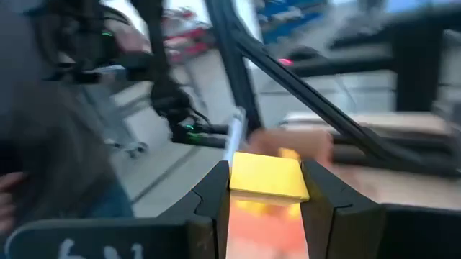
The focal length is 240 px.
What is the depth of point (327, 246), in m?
0.065
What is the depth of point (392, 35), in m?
0.667
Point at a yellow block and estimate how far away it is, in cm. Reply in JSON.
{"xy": [266, 178], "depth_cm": 9.0}
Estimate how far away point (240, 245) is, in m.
0.311
